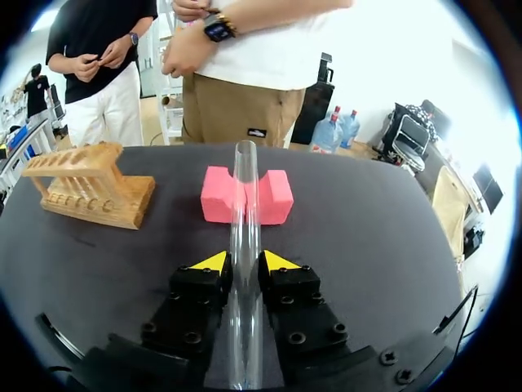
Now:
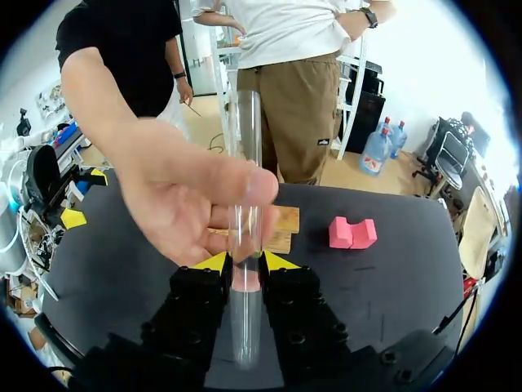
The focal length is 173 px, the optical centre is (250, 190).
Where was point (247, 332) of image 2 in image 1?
moved
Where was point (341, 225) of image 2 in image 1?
[214, 180]
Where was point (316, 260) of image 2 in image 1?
[177, 243]
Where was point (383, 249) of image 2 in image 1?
[318, 225]
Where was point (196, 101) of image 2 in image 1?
[144, 103]
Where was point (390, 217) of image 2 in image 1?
[328, 180]
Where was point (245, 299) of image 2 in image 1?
moved
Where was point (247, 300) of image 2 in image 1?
moved
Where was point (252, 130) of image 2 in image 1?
moved
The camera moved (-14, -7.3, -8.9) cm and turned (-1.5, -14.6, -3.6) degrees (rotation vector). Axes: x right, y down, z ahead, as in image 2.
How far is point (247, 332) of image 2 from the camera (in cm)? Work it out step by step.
Same point in image 1: it moved, so can't triangulate
Depth by eye ≈ 8.8 cm
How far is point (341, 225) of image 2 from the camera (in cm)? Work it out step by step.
Same point in image 1: (214, 180)
Lens distortion: too large to triangulate
Depth by eye ≈ 25.2 cm
